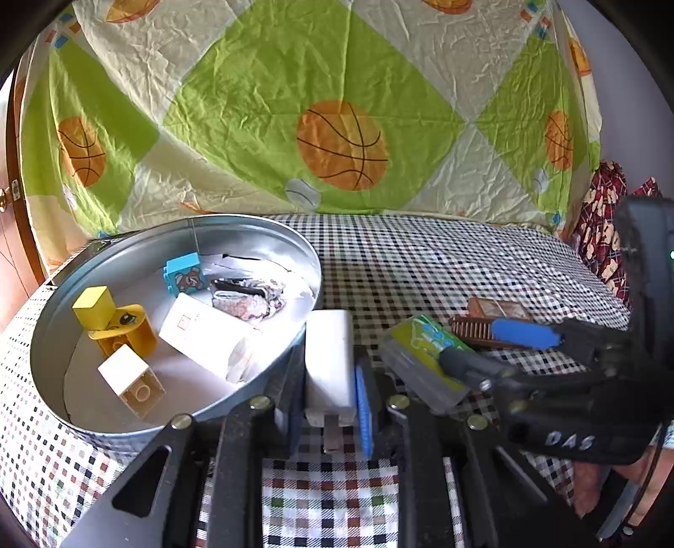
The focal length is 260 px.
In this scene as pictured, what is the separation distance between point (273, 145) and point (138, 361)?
0.36m

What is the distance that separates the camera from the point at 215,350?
0.15m

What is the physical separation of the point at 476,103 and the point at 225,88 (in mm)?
437

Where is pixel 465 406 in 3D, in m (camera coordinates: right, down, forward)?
(0.099, 0.087, 0.155)

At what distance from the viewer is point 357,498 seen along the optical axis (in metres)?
0.11

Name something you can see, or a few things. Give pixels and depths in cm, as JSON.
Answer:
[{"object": "yellow block", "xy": [114, 321], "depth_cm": 15.8}, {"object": "white block", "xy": [131, 380], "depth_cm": 11.9}, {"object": "checked cloth", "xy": [421, 261], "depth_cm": 33.3}, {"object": "round metal tin", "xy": [253, 224], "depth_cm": 26.2}, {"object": "white box", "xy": [202, 337], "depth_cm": 15.8}, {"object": "brown comb", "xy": [472, 333], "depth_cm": 19.9}]

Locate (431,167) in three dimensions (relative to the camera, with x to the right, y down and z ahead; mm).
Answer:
(187, -220, 407)

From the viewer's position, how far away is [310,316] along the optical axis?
0.12 m

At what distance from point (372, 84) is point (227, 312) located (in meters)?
0.39

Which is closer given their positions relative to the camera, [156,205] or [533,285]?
[533,285]

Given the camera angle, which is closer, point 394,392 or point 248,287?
point 394,392

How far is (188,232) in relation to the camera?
279mm

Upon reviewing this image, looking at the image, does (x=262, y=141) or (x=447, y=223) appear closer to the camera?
(x=262, y=141)

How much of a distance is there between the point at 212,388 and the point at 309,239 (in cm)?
26.2

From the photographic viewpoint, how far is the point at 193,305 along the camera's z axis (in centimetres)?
17.2

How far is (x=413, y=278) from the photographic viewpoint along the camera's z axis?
0.979ft

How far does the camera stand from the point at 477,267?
31.9 cm

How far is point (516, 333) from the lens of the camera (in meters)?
0.15
